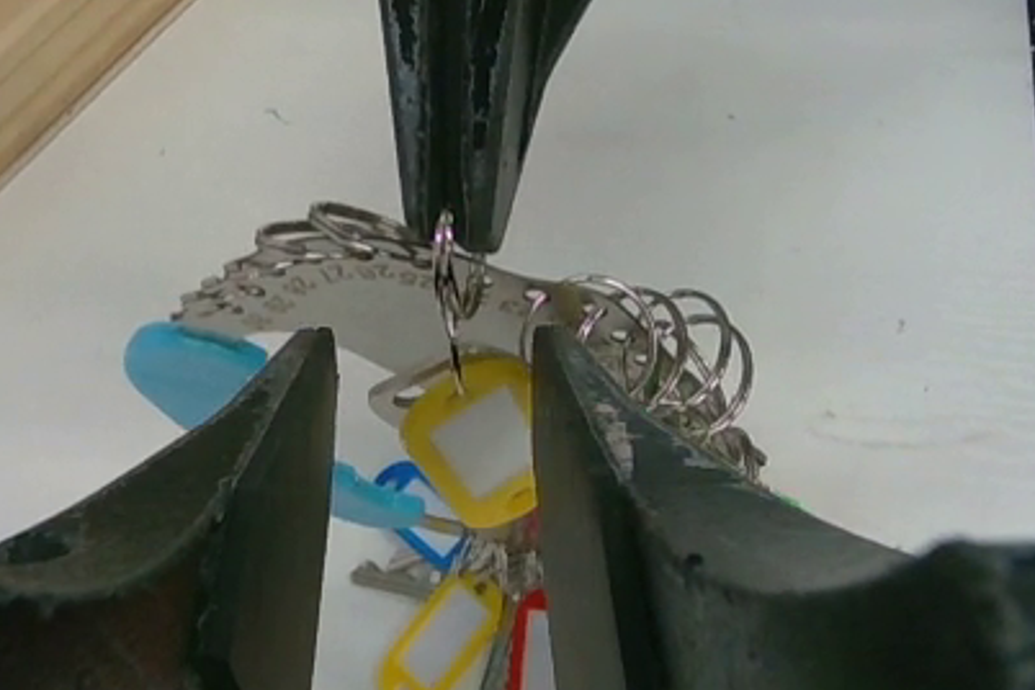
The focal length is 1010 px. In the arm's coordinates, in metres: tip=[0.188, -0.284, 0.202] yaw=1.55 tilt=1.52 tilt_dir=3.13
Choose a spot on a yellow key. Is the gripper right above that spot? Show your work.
Yellow key: at (449, 632)
Spot straight below the gripper: (462, 395)
Gap right in the image ≈ -0.055 m
Gap up in the image ≈ 0.009 m (measured parallel to the ground, though from here the point appears below the landing spot)
Image right, in the arm's axes = (cos(yaw), sin(yaw)) = (cos(1.55), sin(1.55)) = (0.021, 1.000)
Image up, in the arm's axes = (-sin(yaw), cos(yaw)) = (-1.000, 0.021)
Move = gap right × image right + gap up × image up = -0.055 × (0.021, 1.000) + 0.009 × (-1.000, 0.021) = (-0.010, -0.055) m
Target = tip + move = (0.188, -0.284) + (-0.010, -0.055) = (0.178, -0.339) m
Length of the move = √((-0.010)² + (-0.055)²) = 0.056 m
Lined up (within 0.02 m)? 0.056 ≥ 0.02, so no
